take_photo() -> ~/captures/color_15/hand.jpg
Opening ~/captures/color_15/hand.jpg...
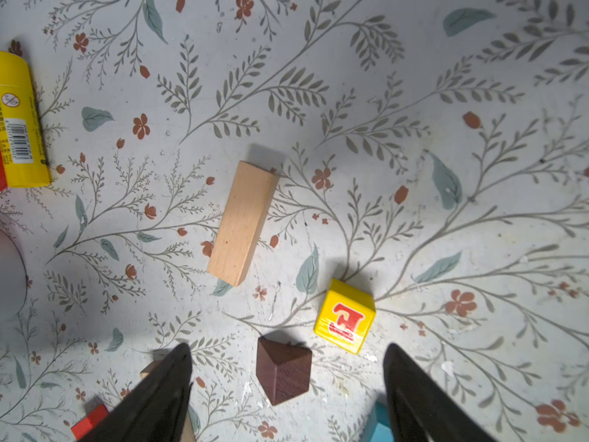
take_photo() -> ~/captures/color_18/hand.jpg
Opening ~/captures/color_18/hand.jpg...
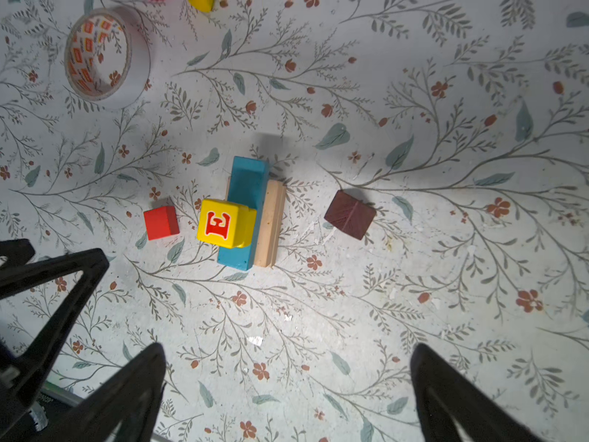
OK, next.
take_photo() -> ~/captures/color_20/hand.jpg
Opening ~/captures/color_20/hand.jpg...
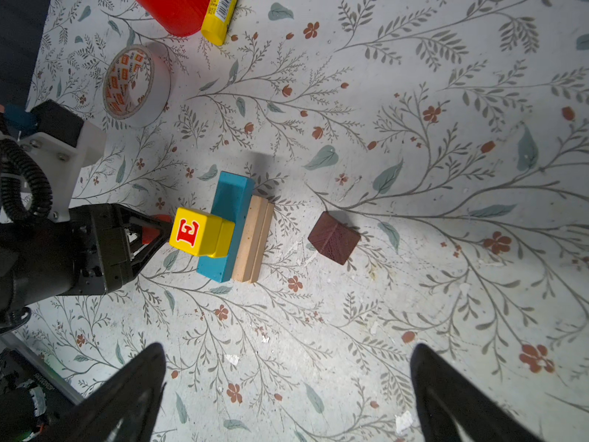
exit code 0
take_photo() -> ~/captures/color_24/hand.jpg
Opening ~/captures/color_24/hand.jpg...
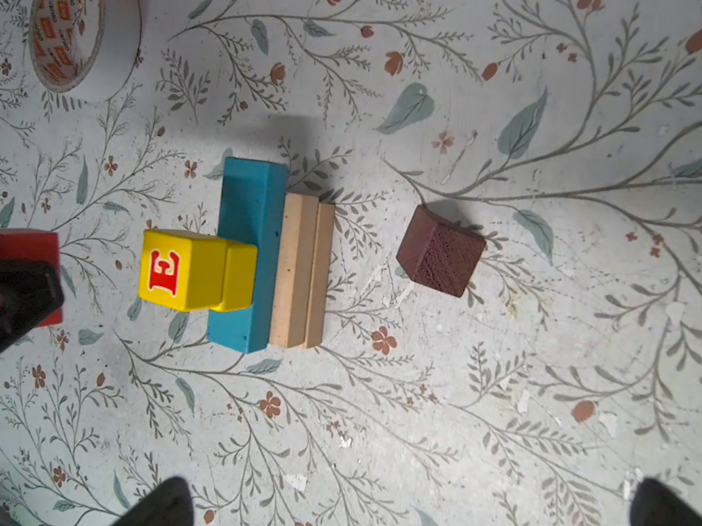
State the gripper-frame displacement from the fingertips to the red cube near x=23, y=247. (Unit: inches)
5.1 inches to the left / 0.8 inches up / 2.9 inches forward
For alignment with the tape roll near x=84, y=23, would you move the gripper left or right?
Left
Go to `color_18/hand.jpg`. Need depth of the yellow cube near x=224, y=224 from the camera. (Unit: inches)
Approximately 6.9 inches
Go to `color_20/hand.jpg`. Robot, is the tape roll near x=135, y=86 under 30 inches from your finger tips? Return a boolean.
True
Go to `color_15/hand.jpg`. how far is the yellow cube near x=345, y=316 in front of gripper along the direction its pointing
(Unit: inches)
Approximately 1.7 inches
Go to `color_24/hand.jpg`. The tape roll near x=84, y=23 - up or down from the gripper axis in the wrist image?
Up
